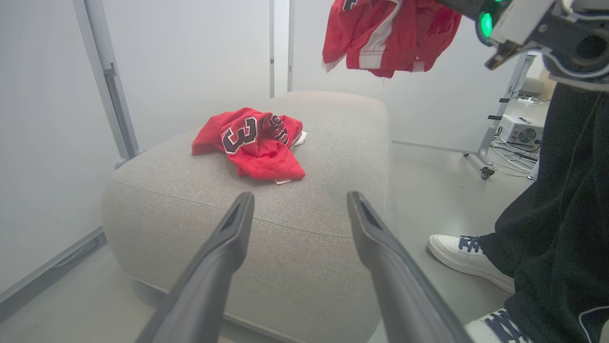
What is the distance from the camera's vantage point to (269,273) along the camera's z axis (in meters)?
0.318

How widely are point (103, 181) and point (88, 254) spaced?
0.198 metres

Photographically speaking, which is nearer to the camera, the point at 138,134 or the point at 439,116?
the point at 138,134

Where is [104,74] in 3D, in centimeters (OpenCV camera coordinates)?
(-49.9, -23.2, 56.8)

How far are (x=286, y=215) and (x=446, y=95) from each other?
1117 mm

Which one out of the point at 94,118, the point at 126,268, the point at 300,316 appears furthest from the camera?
the point at 94,118

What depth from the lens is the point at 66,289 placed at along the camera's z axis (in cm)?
50.6

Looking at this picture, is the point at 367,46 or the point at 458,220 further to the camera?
the point at 458,220

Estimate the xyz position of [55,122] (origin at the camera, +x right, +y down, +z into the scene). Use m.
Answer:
(-0.548, -0.096, 0.490)

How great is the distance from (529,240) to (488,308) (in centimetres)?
20.3

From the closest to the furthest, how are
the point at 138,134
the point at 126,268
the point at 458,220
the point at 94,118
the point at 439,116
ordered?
the point at 126,268 < the point at 94,118 < the point at 138,134 < the point at 458,220 < the point at 439,116

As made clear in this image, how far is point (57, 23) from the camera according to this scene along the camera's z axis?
0.446 metres

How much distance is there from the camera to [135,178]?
39.7cm

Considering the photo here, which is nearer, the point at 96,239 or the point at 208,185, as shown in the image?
the point at 208,185

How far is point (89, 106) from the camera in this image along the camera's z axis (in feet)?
1.809

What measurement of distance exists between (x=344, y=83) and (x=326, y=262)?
1064 mm

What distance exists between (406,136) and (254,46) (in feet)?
2.977

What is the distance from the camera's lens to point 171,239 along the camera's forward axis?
360 millimetres

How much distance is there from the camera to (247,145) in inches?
13.91

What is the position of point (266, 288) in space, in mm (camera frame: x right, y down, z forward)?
(-50, 177, 330)

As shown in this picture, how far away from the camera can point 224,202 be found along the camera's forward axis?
34.2 cm

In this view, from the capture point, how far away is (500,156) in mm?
1323

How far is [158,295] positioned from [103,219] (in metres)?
0.232
